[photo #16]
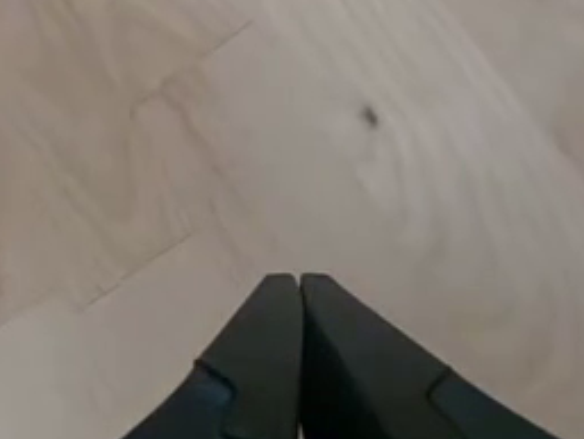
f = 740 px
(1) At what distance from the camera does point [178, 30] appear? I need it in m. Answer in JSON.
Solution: {"result_m": 0.224}
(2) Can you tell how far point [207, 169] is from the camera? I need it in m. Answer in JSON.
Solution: {"result_m": 0.218}
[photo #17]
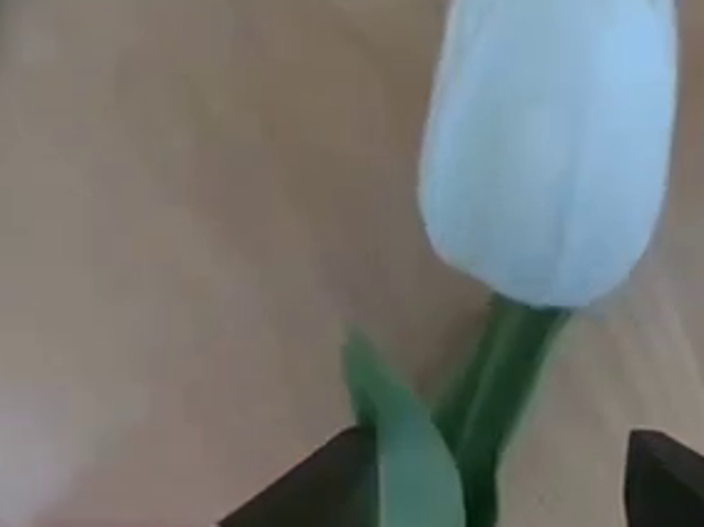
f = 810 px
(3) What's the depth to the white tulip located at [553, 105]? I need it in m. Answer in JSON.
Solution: {"result_m": 0.080}
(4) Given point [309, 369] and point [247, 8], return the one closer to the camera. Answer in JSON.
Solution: {"result": "point [247, 8]"}
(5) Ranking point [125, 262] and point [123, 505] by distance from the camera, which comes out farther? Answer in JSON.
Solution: {"result": "point [123, 505]"}
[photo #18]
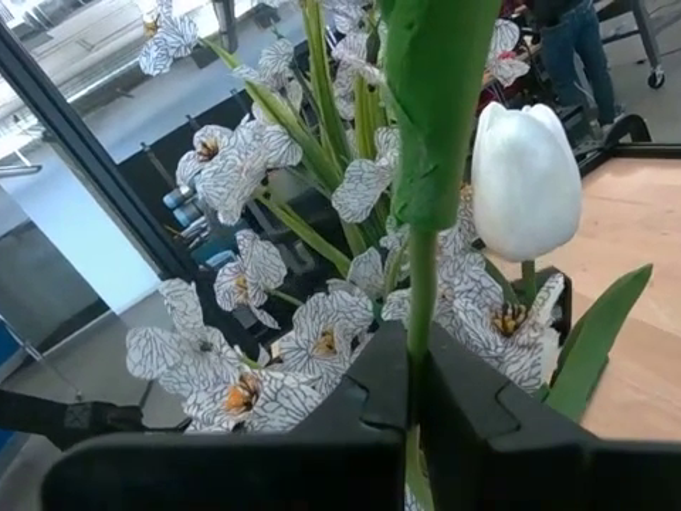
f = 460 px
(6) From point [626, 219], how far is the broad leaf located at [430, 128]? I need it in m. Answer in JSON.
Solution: {"result_m": 0.663}
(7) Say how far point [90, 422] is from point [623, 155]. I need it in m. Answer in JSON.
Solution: {"result_m": 0.980}
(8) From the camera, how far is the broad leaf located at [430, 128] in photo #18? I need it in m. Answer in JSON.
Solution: {"result_m": 0.072}
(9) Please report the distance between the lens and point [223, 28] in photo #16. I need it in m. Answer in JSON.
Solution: {"result_m": 0.220}
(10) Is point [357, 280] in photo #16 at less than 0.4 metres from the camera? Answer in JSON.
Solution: {"result": true}
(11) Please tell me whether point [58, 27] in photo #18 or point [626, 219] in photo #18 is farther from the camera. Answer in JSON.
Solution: {"result": "point [58, 27] in photo #18"}
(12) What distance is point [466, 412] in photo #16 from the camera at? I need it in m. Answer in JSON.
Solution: {"result_m": 0.068}
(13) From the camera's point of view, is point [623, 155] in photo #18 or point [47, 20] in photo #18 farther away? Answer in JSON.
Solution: {"result": "point [47, 20] in photo #18"}
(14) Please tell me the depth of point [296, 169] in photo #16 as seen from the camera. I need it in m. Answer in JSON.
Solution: {"result_m": 0.211}
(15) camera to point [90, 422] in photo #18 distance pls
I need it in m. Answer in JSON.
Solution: {"result_m": 0.723}
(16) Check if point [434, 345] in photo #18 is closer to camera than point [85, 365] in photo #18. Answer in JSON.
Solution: {"result": true}
